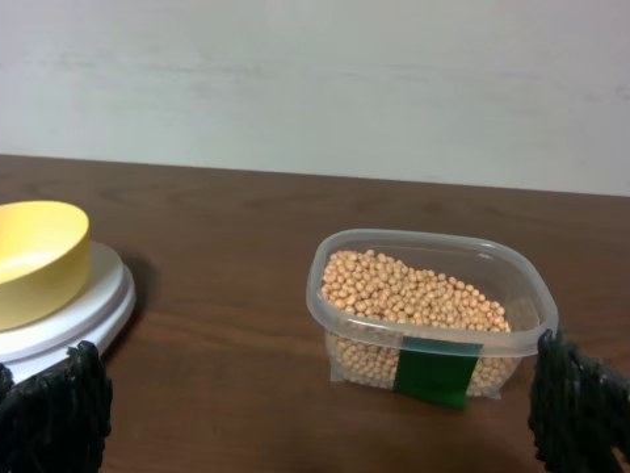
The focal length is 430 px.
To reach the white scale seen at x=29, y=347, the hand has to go left.
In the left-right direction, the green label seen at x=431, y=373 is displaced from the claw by 7.3 centimetres to the right.
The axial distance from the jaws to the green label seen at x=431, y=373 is 13.4 centimetres.
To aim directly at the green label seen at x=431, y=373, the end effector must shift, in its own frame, down.
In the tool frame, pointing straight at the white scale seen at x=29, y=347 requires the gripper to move down.
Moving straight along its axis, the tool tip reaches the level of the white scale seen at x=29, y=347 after 14.4 centimetres.
